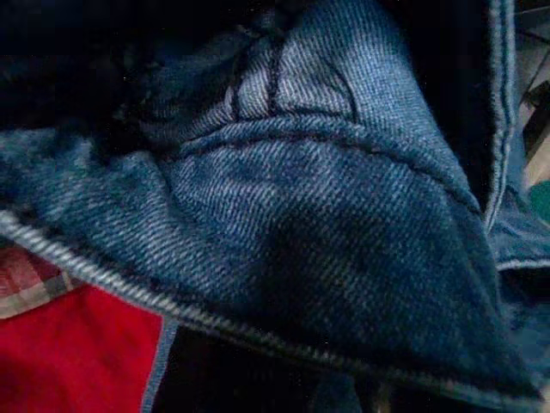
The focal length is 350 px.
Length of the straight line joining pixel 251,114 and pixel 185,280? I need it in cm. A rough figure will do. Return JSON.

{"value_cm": 3}

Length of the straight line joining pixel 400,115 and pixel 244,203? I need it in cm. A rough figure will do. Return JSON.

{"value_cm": 3}

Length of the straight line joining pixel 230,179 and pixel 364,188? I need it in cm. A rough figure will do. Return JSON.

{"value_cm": 2}

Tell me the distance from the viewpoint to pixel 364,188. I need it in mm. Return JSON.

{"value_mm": 55}

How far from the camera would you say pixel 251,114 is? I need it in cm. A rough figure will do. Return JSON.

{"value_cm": 6}

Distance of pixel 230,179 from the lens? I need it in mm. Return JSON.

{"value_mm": 63}

